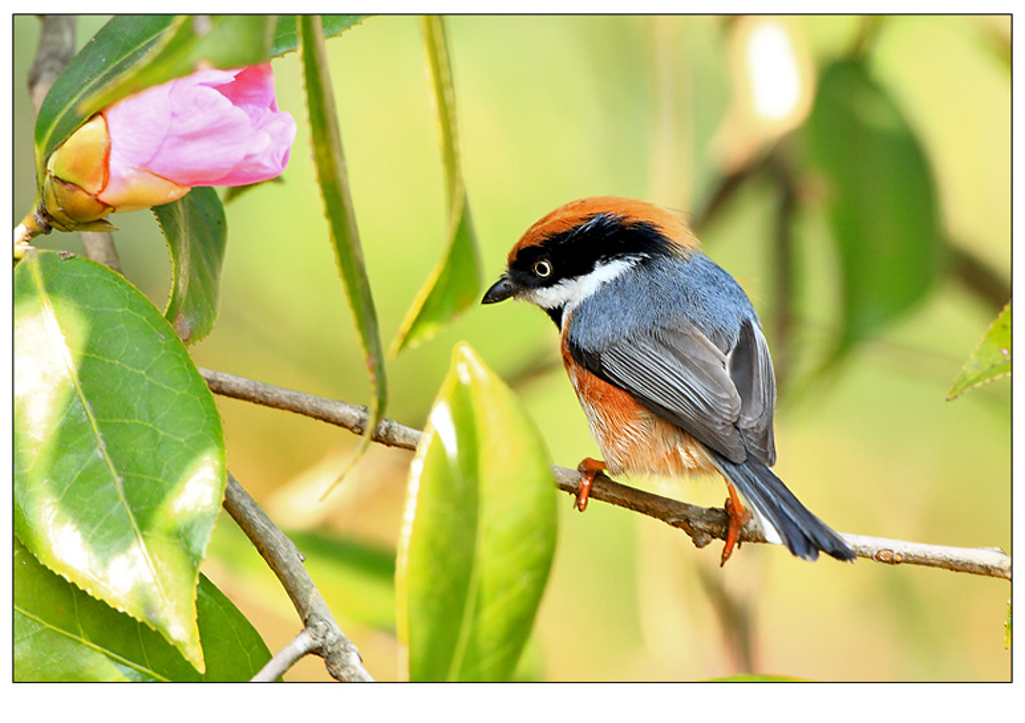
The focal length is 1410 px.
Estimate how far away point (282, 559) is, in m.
0.33
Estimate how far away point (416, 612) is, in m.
0.27
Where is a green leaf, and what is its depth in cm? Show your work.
Pixel: (343, 214)
Endpoints: (307, 15), (359, 457)
Size in pixels = √((359 - 307)² + (457 - 15)²) = 445 px
Physical size ≈ 8.4 cm
Depth = focal length · physical size / size in pixels = 1410 · 8.4 / 445 = 26.6 cm
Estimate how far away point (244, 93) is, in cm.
31.8
